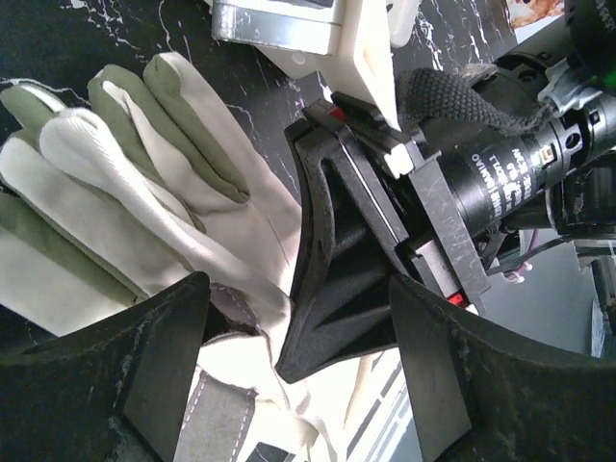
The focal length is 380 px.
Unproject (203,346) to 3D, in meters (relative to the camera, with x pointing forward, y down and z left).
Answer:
(0.167, 0.049, 0.043)

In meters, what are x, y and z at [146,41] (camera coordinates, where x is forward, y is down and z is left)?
(0.198, -0.102, 0.082)

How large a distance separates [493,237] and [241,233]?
36.4cm

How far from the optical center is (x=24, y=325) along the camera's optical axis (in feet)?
0.521

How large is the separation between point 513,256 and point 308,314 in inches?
17.31

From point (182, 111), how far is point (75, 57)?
5.4 centimetres

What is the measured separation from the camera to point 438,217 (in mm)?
126

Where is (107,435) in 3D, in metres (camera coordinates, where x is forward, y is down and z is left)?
(0.074, 0.040, 0.039)

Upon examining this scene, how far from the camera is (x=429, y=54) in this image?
39.2 centimetres

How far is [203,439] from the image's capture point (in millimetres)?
188

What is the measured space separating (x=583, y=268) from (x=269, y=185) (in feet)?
2.524

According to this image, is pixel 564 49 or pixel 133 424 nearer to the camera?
pixel 133 424

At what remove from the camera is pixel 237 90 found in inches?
9.23

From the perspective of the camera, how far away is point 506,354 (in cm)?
7.0

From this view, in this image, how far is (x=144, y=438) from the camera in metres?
0.090

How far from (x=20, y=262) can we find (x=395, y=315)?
0.156 metres

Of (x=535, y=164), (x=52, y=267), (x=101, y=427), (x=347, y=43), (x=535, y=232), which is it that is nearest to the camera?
(x=101, y=427)

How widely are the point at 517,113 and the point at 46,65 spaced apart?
0.197 metres

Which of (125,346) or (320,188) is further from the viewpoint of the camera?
(320,188)

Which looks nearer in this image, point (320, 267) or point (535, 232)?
point (320, 267)

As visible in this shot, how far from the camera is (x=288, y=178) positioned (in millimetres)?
259

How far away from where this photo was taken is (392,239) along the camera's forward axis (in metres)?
0.138

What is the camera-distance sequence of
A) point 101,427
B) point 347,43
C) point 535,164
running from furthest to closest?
point 535,164, point 347,43, point 101,427
